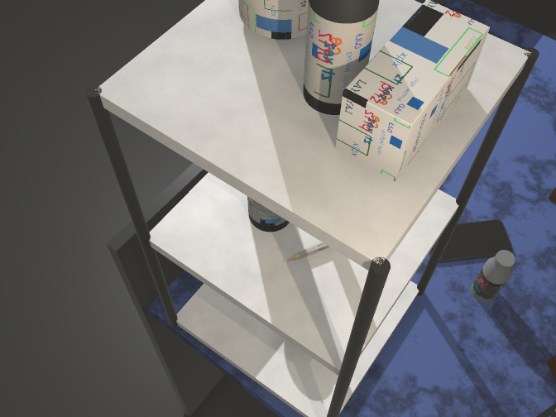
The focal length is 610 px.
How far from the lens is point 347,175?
0.514 meters

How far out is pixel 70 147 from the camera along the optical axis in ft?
6.891

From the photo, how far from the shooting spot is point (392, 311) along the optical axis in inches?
40.21

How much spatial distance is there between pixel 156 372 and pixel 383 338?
2.887ft

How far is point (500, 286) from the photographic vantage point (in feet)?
3.279

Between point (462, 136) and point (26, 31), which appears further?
point (26, 31)

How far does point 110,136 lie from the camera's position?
0.610m

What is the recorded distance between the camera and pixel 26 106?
2.202 meters

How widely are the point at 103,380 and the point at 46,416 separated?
0.540ft

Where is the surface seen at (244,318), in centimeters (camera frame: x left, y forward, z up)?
(5.6, 101.4, -18.2)

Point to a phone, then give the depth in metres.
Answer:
(476, 241), 1.108 metres

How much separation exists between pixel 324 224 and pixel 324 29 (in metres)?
0.153

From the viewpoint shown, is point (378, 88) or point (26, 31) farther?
point (26, 31)

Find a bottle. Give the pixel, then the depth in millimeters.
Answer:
(493, 276), 979 millimeters

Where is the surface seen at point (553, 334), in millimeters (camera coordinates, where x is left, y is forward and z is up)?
(-465, 1019, -213)

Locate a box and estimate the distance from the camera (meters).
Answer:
[409, 88], 0.470 meters

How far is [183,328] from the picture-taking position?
1.020m

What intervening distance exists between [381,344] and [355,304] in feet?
0.925

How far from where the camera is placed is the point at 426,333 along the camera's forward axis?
101.9 cm
